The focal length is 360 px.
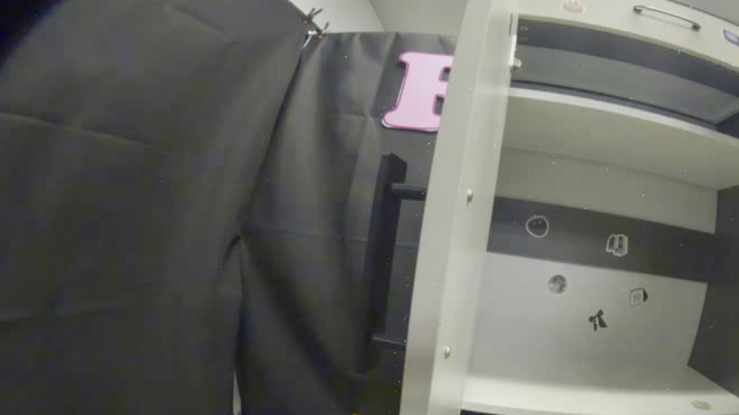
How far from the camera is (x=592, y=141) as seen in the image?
513 millimetres

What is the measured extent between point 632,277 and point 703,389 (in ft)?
0.997

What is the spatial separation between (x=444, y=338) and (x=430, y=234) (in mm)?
63

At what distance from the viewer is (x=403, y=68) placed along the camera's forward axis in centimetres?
104.0

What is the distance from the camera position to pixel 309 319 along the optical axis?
0.890 meters

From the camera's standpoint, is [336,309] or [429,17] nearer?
[336,309]

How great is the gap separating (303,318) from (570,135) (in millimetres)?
791

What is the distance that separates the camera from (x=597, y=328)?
0.561m

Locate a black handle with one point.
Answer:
(383, 251)

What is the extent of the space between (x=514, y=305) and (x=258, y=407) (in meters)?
0.830

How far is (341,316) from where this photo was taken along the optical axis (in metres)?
0.886

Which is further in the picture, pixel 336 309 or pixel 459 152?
pixel 336 309

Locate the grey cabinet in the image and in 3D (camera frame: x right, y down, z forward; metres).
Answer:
(613, 154), at (0.434, -0.133, 0.542)

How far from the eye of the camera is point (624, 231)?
57.5 cm

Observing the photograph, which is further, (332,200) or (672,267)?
(332,200)

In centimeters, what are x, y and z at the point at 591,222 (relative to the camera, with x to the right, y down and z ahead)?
(43.0, 1.9, 60.4)

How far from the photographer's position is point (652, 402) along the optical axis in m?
0.329

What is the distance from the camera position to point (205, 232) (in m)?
0.831

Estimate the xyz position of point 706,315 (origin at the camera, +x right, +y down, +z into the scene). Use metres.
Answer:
(0.676, 0.219, 0.451)
